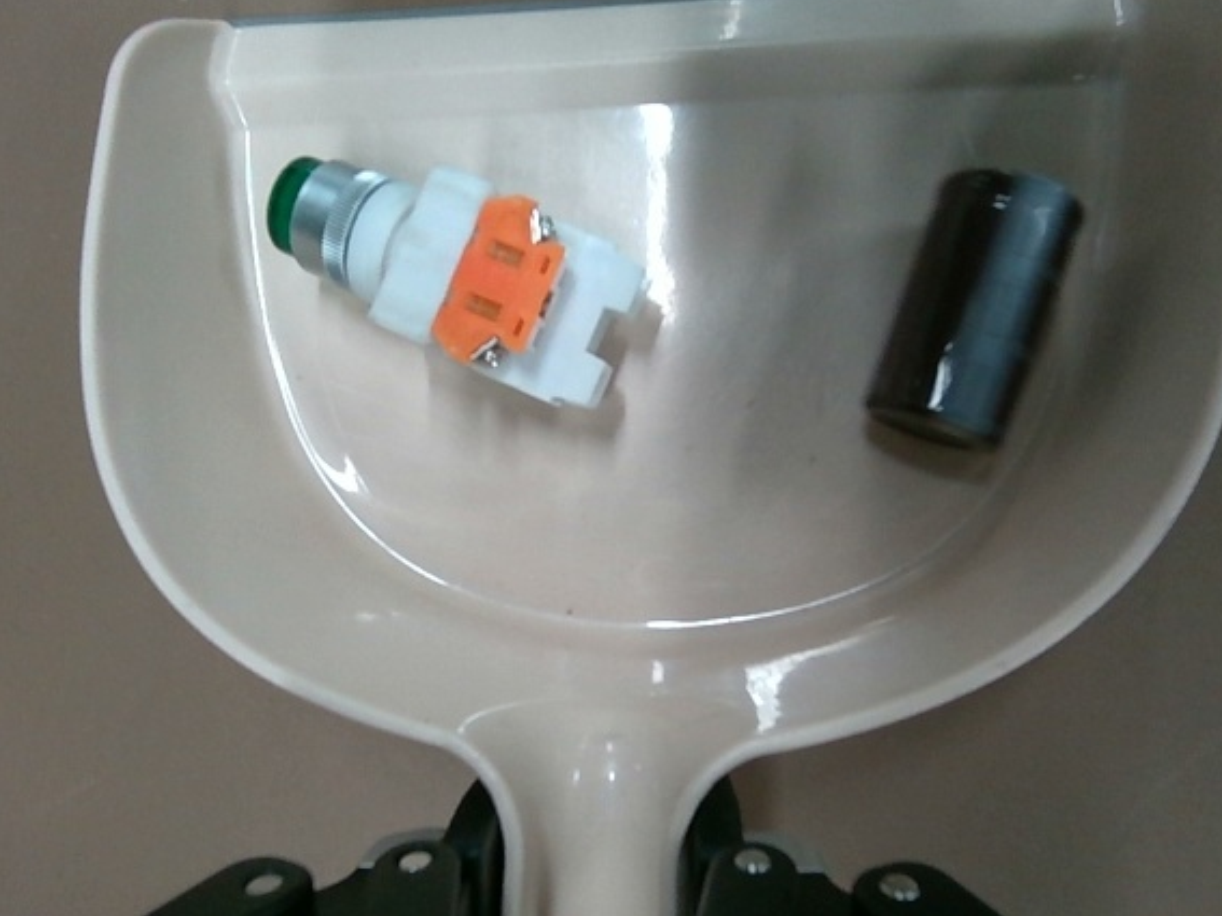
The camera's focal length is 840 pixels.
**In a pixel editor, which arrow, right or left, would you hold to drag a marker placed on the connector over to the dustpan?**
right

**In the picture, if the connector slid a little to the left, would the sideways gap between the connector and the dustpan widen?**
yes

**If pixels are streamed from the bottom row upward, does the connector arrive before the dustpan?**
no

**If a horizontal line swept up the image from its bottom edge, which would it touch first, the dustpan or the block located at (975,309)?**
the dustpan

